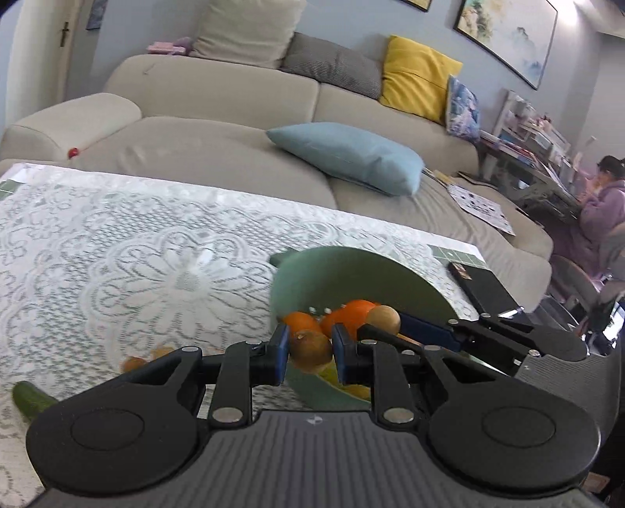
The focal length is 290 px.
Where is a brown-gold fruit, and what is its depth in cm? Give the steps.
Location: (310, 346)
Edge pixels: (311, 330), (311, 372)
Size in the image = 372 - 330 = 42 px
True size ≈ 2.2 cm
Depth = focal length · true size / size in the image = 290 · 2.2 / 42 = 15.2 cm
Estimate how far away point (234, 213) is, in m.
0.480
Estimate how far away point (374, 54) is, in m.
1.186
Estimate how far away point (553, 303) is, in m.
1.388
